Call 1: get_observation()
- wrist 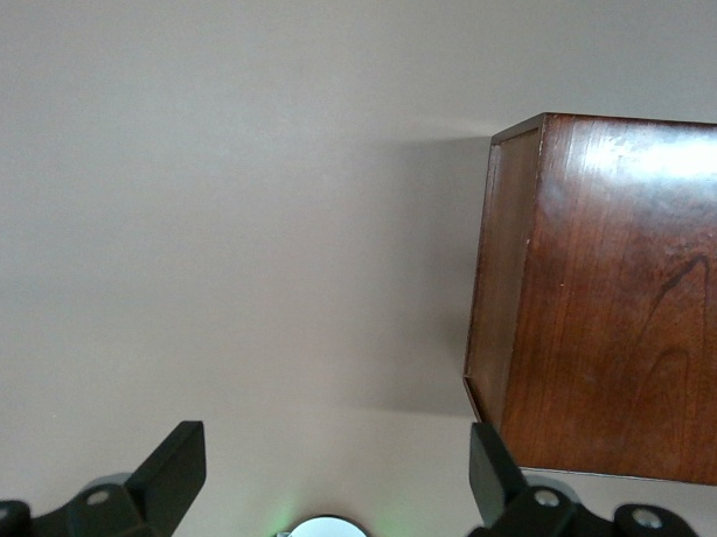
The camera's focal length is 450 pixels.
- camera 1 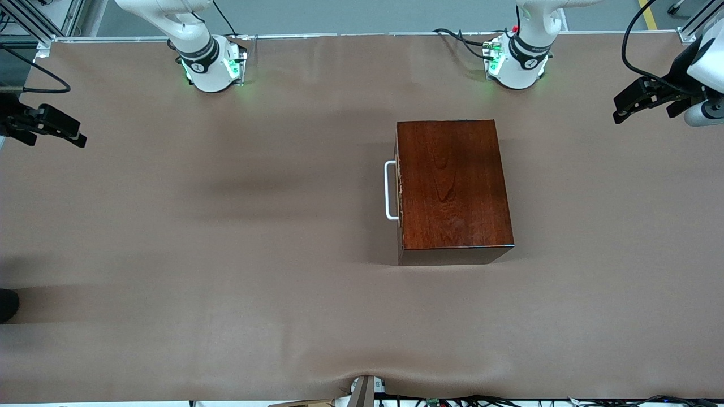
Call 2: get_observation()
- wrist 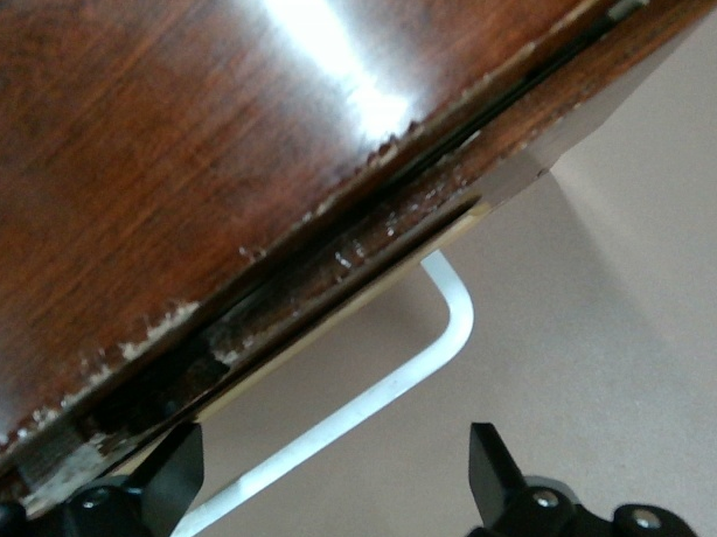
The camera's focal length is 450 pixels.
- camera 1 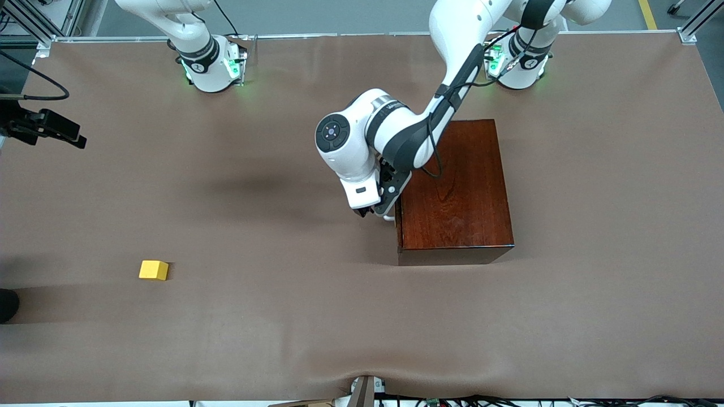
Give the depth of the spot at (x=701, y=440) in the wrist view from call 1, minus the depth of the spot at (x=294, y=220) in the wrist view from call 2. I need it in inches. 13.4
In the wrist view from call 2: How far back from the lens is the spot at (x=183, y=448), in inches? 5.3
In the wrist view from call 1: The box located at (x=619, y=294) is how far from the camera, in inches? 16.2
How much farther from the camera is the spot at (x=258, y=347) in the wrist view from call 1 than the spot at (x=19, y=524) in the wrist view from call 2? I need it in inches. 22.6
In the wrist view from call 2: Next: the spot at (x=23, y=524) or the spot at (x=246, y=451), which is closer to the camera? spot at (x=23, y=524)
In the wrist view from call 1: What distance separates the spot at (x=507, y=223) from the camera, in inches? 19.1
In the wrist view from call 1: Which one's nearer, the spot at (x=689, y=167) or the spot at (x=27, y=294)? spot at (x=689, y=167)
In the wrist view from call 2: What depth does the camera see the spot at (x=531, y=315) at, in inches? 11.1
